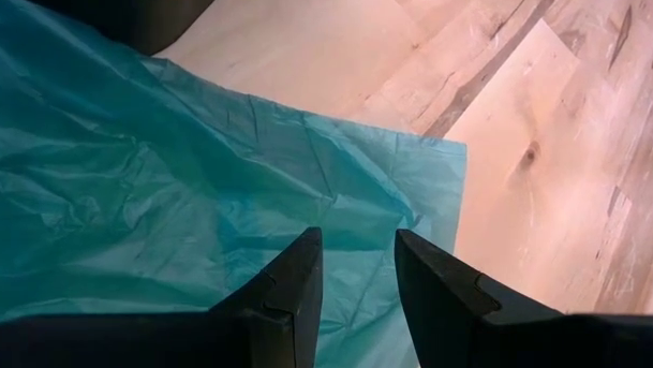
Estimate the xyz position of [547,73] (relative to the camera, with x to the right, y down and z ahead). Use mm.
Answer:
(156, -78, 241)

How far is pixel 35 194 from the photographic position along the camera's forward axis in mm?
116

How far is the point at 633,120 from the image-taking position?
265mm

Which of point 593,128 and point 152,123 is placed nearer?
point 152,123

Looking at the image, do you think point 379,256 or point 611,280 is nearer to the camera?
point 379,256

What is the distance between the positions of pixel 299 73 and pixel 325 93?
0.016 m

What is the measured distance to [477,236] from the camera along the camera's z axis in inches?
7.11

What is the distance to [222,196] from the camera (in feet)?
0.456

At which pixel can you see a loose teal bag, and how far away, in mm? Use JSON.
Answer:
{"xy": [146, 184], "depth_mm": 129}

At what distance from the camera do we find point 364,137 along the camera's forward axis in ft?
0.557

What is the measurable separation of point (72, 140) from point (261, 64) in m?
0.082

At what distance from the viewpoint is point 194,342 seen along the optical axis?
35 mm

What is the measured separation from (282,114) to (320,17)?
63 mm

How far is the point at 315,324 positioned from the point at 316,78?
120 mm

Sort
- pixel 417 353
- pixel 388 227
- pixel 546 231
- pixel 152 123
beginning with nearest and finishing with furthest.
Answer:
pixel 417 353 → pixel 152 123 → pixel 388 227 → pixel 546 231

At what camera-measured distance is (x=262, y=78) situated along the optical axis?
160mm

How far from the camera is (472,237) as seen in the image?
179 millimetres

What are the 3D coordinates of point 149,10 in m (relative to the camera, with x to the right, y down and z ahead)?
(-0.073, -0.072, 0.144)
